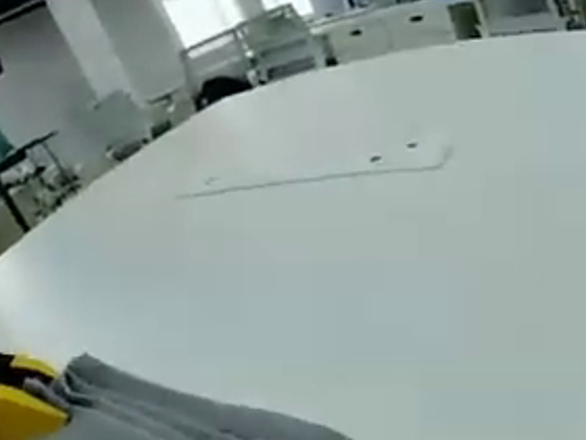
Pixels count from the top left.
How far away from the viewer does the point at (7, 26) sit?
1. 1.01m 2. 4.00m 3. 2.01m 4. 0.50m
2.
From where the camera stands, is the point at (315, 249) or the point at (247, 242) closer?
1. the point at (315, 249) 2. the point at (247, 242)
1.
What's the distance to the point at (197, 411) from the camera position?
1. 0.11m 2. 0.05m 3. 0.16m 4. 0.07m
3.
